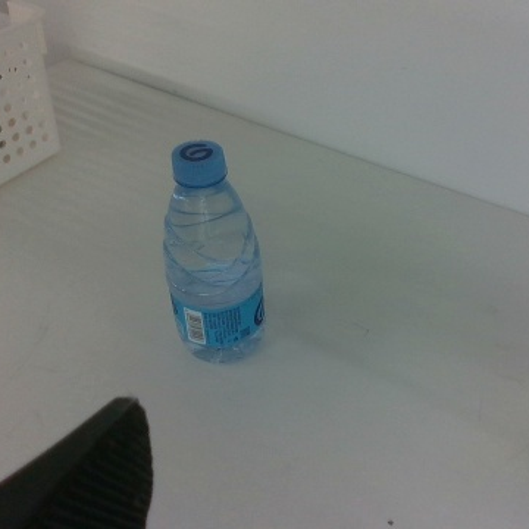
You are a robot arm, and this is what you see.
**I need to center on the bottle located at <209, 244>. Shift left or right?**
left

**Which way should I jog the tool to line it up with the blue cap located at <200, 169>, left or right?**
left

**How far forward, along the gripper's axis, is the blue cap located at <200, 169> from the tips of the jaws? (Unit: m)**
0.285

